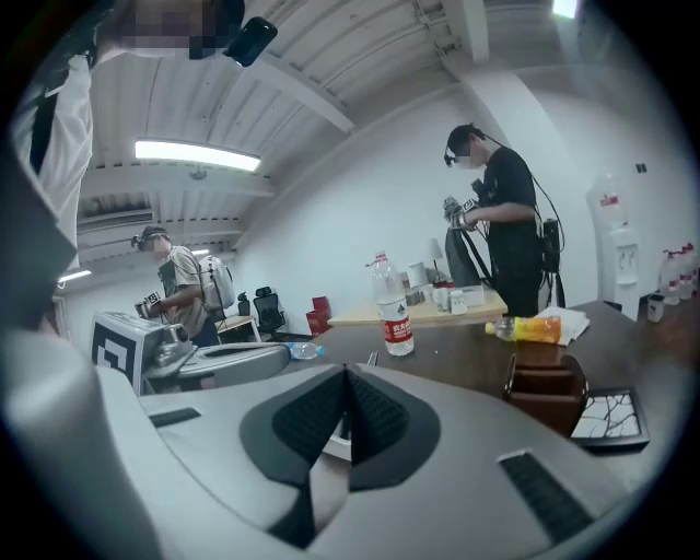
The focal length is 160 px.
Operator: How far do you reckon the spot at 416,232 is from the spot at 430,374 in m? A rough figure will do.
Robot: 1.4 metres
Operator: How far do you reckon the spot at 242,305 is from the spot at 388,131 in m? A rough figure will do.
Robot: 3.4 metres
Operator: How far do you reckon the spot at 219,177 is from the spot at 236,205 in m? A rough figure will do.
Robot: 1.1 metres
